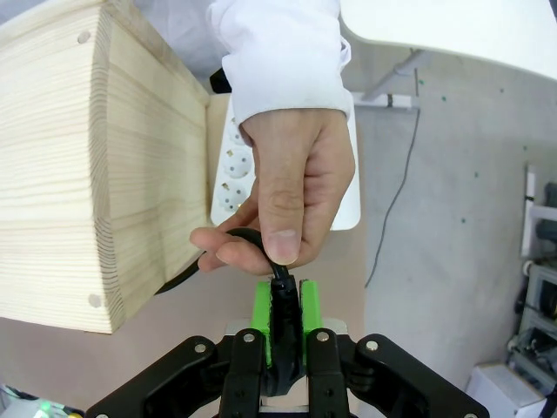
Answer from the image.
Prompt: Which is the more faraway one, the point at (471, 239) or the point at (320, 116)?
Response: point at (471, 239)

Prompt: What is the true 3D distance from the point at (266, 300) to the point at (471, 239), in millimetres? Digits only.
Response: 1635

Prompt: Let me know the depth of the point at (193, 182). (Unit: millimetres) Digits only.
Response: 340

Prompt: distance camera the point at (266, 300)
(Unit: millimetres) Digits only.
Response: 126

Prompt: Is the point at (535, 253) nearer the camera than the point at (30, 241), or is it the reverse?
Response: point at (30, 241)

